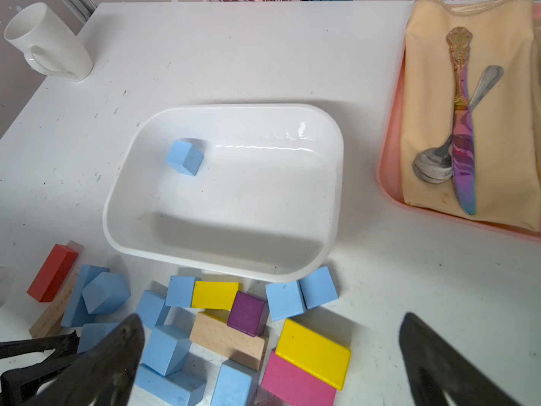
Imagine someone sliding the long blue building block at pixel <77, 317> over to the blue cube at pixel <183, 158>. Right or left, in the image?
right
Consider the long blue building block at pixel <77, 317>. Is the pink block at pixel <287, 381> to its right or its left in the image?
right
For grasp planning: is the width of the blue cube at pixel <183, 158> more than 20 millimetres? Write 1 for yes and 0 for no.
1
If the robot picked up the blue cube at pixel <183, 158> and carried it over to the long blue building block at pixel <77, 317>, would it move up or down in the image?
down
How must the pink block at pixel <287, 381> translate in the camera frame (left/right, up/down, forward/back) to arrive where the white dish at pixel <247, 218> is? Give it in millimeters.
left: 42 / up: 119 / forward: 81
Toward the purple block at pixel <249, 310>: must the long blue building block at pixel <77, 317> shift left or right in the frame?
right
Given a 50 millimetres finger opening, is the purple block at pixel <249, 310> too wide? Write 1 for yes and 0 for no.
0
